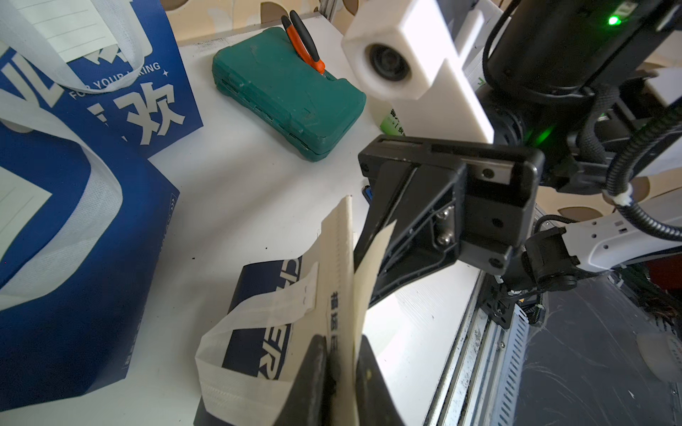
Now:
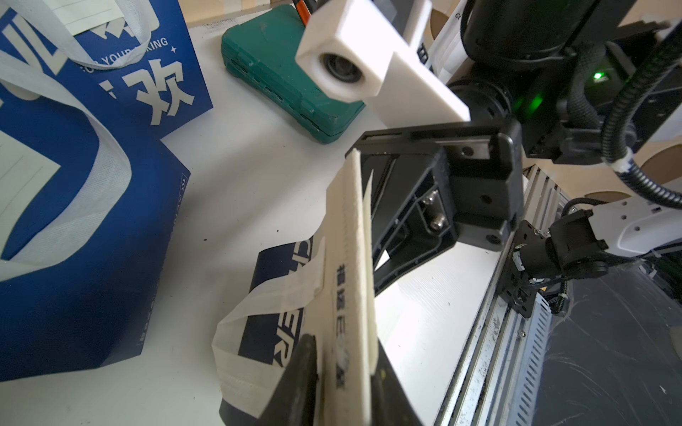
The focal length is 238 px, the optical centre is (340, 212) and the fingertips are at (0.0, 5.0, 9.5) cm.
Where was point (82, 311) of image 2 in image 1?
[69, 339]
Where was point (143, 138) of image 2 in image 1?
[134, 162]
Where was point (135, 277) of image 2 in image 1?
[122, 300]
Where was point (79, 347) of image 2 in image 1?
[65, 376]
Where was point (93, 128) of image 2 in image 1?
[87, 157]
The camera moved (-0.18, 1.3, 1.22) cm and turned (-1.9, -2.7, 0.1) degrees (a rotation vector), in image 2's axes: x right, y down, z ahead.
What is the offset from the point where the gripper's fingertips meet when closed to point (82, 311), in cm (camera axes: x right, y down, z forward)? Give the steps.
Match in image 1: (69, 339)
Lens distortion: small
Corrected for the turn = (69, 339) rotated by (1.9, 2.7, -0.1) degrees = (98, 324)
Disparity in x = 98 - 82 = 16 px
Pixels from centre = 98 - 340 = -242 px
Depth = (focal length · move right - pixels from centre · move ahead) / disparity = (238 · (-0.18) - (-242) · 1.22) / 16 = (-42.84 - (-295.24)) / 16 = 252.4 / 16 = 15.8 cm
Right of the camera ≈ -17.2 cm
Down from the camera ≈ 6.2 cm
Offset = (right, down, depth) - fingertips = (-17.2, 6.2, 15.8) - (0.0, 5.0, 9.5) = (-17.2, 1.2, 6.3) cm
Between the fingers? no
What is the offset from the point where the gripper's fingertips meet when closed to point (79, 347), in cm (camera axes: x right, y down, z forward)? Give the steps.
Match in image 1: (65, 376)
Lens distortion: small
Corrected for the turn = (65, 376) rotated by (1.9, 2.7, -0.1) degrees = (95, 357)
Disparity in x = 95 - 79 = 16 px
Pixels from centre = 95 - 340 = -245 px
Depth = (focal length · move right - pixels from centre · move ahead) / disparity = (238 · (-0.18) - (-245) · 1.22) / 16 = (-42.84 - (-298.9)) / 16 = 256.06 / 16 = 16.0 cm
Right of the camera ≈ -17.6 cm
Down from the camera ≈ 8.5 cm
Offset = (right, down, depth) - fingertips = (-17.6, 8.5, 16.0) - (0.0, 5.0, 9.5) = (-17.6, 3.5, 6.5) cm
Between the fingers? no
